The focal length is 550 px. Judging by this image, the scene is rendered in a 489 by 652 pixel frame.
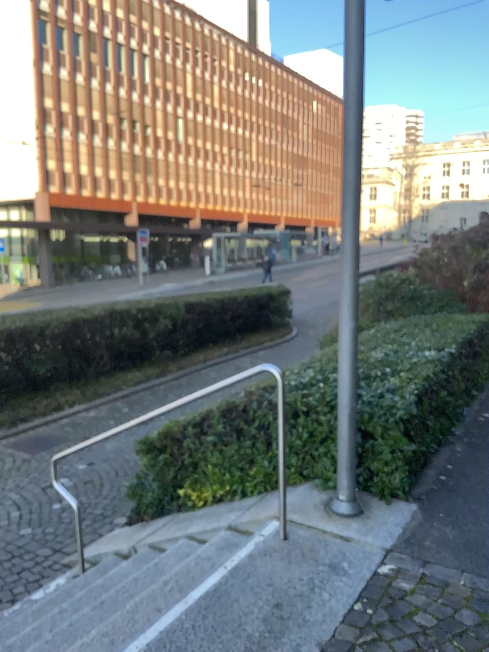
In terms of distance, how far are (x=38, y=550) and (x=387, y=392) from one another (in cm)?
312

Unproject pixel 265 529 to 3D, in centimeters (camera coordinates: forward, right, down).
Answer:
(309, 12, 119)

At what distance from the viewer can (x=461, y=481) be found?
148 inches

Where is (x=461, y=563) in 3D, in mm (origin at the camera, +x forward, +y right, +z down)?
(2781, 1103, 1238)

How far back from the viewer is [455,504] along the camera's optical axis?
342 cm

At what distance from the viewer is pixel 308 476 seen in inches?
149

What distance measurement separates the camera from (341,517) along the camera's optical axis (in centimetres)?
330

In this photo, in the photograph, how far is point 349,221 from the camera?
3199 mm

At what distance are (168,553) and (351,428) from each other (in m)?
1.41

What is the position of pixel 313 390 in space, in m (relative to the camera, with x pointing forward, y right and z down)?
(3.96, 0.50, 0.51)

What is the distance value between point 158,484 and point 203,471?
579mm

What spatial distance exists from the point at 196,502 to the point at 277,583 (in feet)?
5.84

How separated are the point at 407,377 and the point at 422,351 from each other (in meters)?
0.72

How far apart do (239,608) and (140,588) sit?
0.78m

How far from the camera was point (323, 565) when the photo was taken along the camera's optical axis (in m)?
2.79

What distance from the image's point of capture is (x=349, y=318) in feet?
10.8

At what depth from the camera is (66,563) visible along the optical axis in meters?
4.50

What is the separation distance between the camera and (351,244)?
3.21 m
